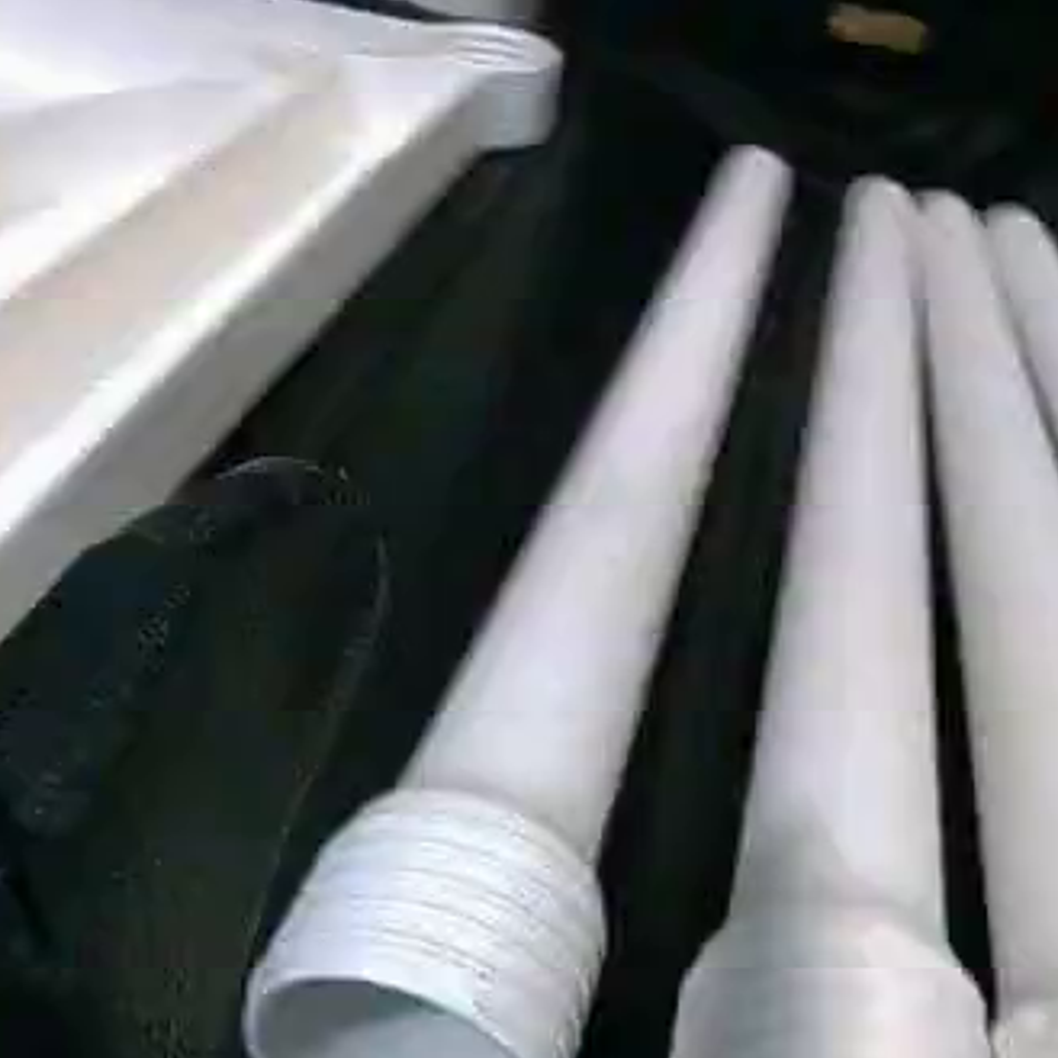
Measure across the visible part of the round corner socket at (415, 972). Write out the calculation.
True size ≈ 4.9 cm
Endpoints: (281, 928), (580, 1028)
Size in pixels = √((580 - 281)² + (1028 - 928)²) = 315 px
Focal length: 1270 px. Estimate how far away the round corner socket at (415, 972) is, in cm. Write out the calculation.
Depth = focal length · true size / size in pixels = 1270 · 4.9 / 315 = 19.8 cm
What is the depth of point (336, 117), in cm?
47.0
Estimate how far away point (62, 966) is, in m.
0.063
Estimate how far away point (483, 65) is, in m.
0.537
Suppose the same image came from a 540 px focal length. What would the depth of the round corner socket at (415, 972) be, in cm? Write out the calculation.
Depth = focal length · true size / size in pixels = 540 · 4.9 / 315 = 8.4 cm
